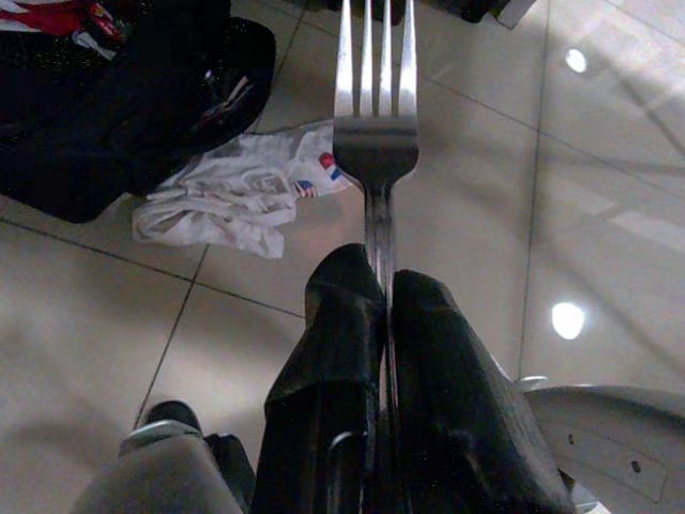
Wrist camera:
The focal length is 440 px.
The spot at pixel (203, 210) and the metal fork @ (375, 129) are 22.3 inches apart.
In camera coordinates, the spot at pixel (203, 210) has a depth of 25.4 inches.
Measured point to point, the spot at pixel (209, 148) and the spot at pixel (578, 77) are 36.2 inches apart.
